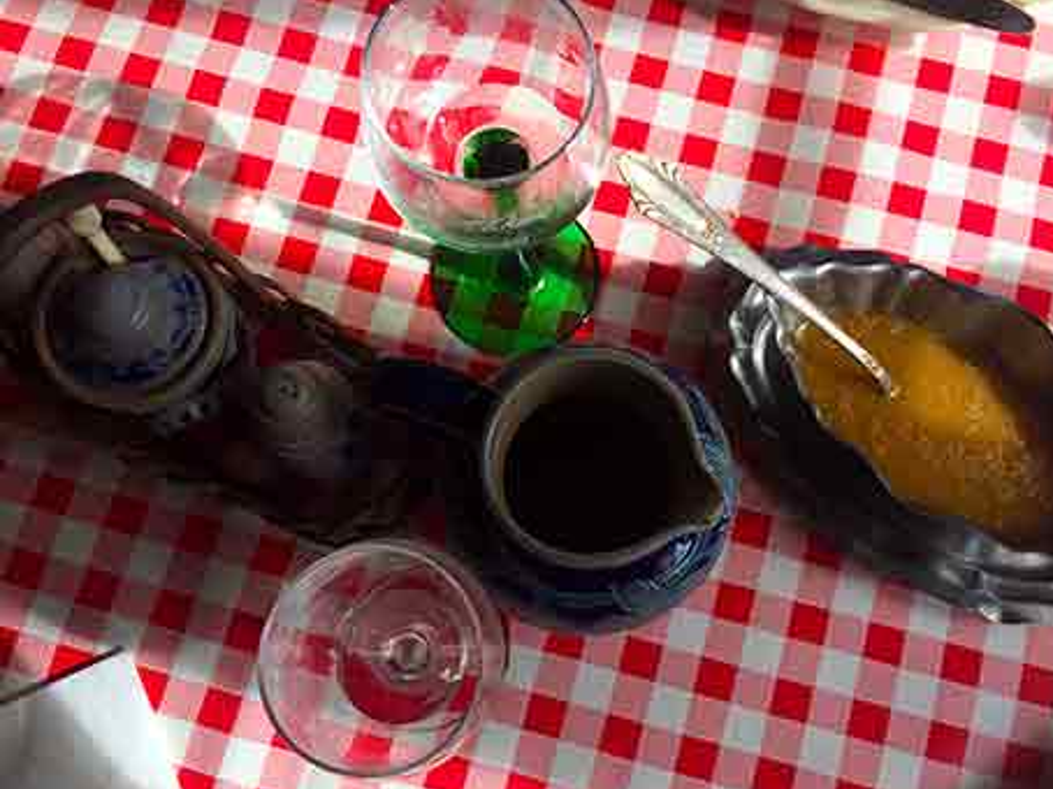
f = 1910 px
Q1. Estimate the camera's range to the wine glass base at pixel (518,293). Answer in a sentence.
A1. The wine glass base at pixel (518,293) sits 70.2 cm from the camera.

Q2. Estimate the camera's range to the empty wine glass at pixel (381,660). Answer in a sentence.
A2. The empty wine glass at pixel (381,660) sits 65.9 cm from the camera.

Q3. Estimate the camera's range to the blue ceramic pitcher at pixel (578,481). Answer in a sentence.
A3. The blue ceramic pitcher at pixel (578,481) sits 63.7 cm from the camera.

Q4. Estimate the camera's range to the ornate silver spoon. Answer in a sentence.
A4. The ornate silver spoon sits 65.1 cm from the camera.

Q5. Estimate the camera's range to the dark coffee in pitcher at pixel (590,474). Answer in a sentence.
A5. The dark coffee in pitcher at pixel (590,474) sits 63.8 cm from the camera.

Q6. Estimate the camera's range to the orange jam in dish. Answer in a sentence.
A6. The orange jam in dish sits 66.9 cm from the camera.

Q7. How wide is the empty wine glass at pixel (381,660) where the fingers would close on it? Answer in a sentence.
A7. From the image, the width of the empty wine glass at pixel (381,660) is estimated at 7.9 cm.

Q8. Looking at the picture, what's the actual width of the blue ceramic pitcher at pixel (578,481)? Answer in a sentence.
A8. The breadth of the blue ceramic pitcher at pixel (578,481) is about 12.4 cm.

